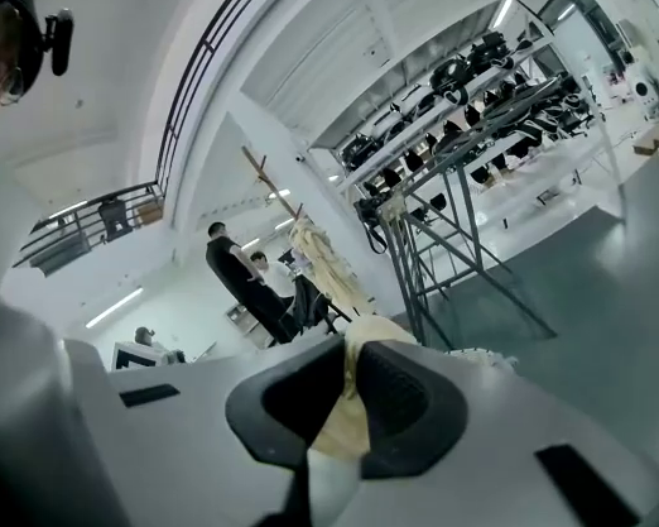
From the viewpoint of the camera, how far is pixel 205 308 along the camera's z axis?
364.8cm

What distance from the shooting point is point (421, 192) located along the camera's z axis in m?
1.191

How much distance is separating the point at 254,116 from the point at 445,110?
1418mm

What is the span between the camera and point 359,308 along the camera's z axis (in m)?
1.213

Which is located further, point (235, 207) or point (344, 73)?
point (235, 207)

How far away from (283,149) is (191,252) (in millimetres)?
3804

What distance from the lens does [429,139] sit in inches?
53.15

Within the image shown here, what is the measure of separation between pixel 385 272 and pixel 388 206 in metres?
0.992

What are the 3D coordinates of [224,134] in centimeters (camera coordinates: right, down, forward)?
(-111.7, -126.4, 158.4)

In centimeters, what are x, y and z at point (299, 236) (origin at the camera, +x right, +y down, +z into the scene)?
(-17.7, -15.5, 112.2)

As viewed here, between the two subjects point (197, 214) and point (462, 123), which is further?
point (197, 214)

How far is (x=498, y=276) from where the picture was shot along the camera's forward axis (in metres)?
1.000

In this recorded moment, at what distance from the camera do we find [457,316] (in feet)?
3.488

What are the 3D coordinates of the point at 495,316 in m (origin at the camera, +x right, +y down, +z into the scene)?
(0.918, 0.330, 0.830)

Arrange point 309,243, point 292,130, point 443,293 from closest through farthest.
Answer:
point 309,243, point 443,293, point 292,130

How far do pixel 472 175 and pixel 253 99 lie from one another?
207.8cm

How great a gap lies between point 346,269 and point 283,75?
86.31 inches

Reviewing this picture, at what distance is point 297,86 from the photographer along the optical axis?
1.772 meters

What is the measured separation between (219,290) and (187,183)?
255.7cm

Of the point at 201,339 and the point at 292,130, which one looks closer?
the point at 292,130

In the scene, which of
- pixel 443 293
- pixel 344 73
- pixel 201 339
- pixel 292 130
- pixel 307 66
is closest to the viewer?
pixel 443 293

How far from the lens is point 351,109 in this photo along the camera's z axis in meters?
1.141

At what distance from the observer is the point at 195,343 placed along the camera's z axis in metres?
3.253
